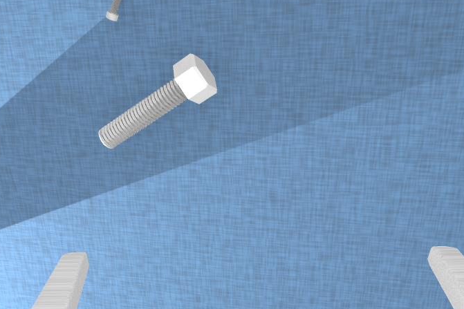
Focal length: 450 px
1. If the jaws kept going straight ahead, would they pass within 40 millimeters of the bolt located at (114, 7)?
no
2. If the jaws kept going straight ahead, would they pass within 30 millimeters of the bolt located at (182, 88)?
no
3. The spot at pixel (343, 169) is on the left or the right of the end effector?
That's right.
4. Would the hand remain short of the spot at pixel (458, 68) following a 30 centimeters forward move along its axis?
no
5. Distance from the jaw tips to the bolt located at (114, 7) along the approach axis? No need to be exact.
28 centimeters or so.
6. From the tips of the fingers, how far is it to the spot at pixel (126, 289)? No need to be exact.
The spot at pixel (126, 289) is 38 centimeters away.
